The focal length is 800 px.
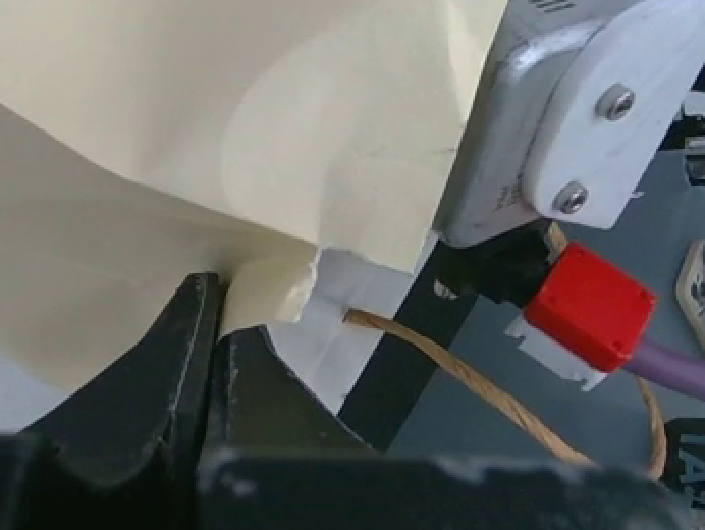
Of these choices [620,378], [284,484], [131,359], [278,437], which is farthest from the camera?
[620,378]

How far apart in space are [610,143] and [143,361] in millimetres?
82

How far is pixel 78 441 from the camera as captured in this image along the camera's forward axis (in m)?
0.07

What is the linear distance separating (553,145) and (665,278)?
691 millimetres

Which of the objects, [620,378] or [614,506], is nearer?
[614,506]

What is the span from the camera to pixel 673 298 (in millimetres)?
782

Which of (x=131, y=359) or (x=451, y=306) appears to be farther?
(x=451, y=306)

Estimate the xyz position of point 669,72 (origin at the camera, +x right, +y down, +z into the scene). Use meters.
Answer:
(0.049, -0.030, 0.129)

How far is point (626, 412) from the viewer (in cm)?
71.4

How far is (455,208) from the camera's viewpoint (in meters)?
0.13

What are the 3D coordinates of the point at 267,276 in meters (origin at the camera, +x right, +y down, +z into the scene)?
(-0.014, 0.002, 0.133)

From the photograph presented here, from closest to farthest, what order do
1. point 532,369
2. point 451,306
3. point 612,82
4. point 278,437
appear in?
point 278,437 < point 612,82 < point 451,306 < point 532,369

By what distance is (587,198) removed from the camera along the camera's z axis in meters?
0.14

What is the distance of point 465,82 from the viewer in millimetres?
122

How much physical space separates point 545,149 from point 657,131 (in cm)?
2.6

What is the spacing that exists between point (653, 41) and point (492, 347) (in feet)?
1.55

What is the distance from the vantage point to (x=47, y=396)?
34.3cm

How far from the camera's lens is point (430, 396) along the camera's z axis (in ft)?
1.76

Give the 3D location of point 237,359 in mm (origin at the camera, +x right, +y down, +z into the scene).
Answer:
(-15, 12, 102)

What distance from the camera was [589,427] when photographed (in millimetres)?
670

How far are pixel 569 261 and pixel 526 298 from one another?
0.033ft

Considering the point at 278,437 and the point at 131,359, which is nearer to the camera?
the point at 278,437

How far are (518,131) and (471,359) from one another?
45.5 centimetres
